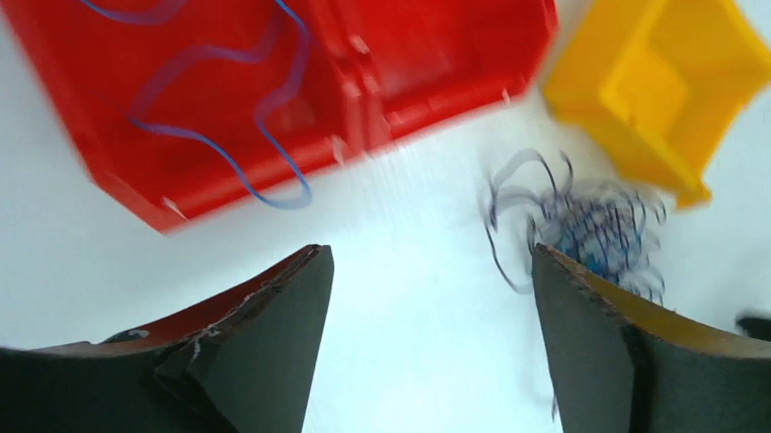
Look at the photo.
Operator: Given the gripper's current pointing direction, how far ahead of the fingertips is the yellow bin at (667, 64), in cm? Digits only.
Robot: 26.1
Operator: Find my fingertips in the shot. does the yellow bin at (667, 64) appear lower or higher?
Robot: higher
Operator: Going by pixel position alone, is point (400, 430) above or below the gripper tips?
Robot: below
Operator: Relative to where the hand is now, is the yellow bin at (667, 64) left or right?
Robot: right
